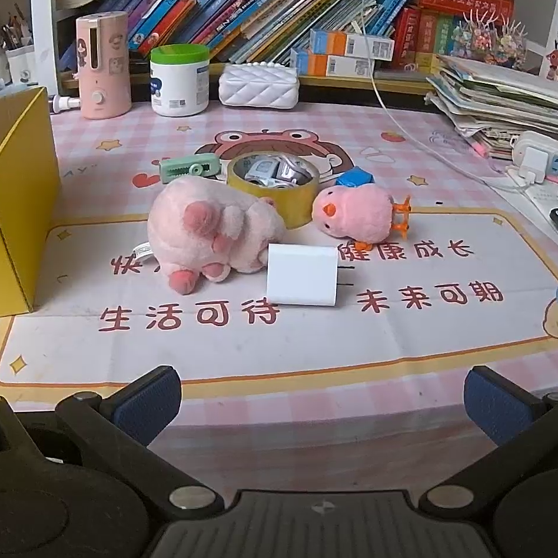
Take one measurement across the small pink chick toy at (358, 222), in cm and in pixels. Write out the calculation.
Physical size ≈ 5.4 cm
Endpoints: (355, 244), (365, 184)
Size in the image = √((365 - 355)² + (244 - 184)²) = 61 px
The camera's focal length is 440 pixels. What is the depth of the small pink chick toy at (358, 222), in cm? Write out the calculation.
Distance = focal length × physical size / size in the image = 440 × 5.4 / 61 = 39.0 cm
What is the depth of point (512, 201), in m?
0.516
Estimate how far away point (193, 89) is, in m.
0.594
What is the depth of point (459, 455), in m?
0.297
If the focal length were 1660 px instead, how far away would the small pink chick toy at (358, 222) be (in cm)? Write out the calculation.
Distance = focal length × physical size / size in the image = 1660 × 5.4 / 61 = 147.0 cm
